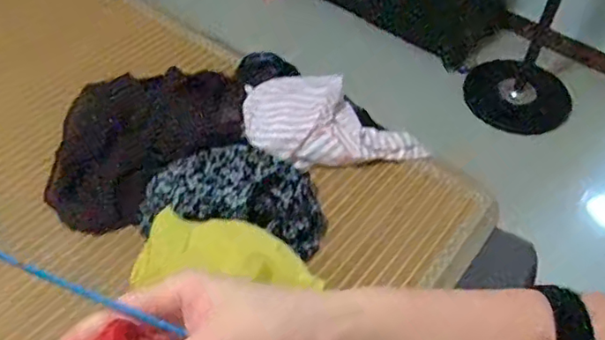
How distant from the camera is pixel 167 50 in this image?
1.308 metres

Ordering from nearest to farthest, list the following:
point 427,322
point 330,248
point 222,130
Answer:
point 427,322 → point 330,248 → point 222,130

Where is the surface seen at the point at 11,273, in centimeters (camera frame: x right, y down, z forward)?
(-48.4, 17.3, 93.6)

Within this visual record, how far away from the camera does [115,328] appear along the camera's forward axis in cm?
27.2

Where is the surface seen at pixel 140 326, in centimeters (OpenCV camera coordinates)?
(-8.2, 8.0, 28.5)

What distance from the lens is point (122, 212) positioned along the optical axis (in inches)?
39.47

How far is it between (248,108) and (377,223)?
340 mm

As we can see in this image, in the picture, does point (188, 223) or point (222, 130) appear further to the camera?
point (222, 130)

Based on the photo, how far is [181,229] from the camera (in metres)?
0.873

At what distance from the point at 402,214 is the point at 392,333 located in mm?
719

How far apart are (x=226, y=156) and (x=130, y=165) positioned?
175 mm

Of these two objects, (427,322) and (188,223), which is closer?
(427,322)

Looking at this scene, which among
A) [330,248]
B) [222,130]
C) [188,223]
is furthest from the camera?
[222,130]

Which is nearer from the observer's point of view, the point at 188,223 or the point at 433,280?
the point at 188,223

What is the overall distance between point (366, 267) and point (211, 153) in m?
0.343

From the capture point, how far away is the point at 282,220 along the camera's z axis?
0.946m

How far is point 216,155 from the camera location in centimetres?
101.4

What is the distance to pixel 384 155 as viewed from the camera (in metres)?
1.093

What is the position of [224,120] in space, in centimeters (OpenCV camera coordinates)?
(-15.2, -9.7, 109.3)

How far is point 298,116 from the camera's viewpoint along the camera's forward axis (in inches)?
42.08

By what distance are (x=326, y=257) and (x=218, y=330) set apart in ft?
2.289

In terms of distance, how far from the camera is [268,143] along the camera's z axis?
1074 mm

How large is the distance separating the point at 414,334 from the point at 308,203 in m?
0.676
